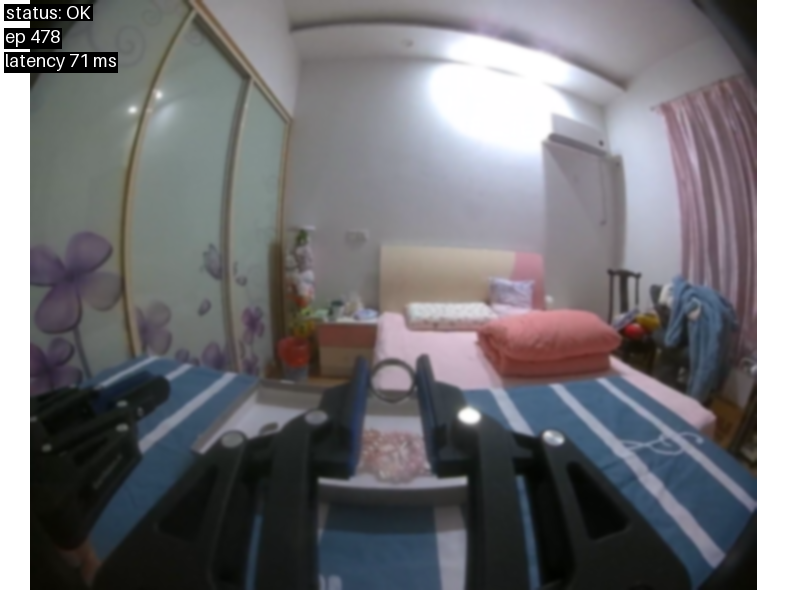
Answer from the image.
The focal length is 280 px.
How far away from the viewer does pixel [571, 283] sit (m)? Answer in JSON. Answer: {"result_m": 2.4}
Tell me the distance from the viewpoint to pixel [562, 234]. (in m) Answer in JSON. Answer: {"result_m": 2.4}
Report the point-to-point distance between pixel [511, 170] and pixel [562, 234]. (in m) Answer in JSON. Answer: {"result_m": 0.8}
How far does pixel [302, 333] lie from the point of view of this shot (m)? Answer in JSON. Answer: {"result_m": 2.2}
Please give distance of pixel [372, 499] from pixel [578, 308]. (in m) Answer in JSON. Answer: {"result_m": 3.0}
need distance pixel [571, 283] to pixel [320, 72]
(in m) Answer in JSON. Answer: {"result_m": 3.4}
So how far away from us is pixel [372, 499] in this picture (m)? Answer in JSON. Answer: {"result_m": 0.2}
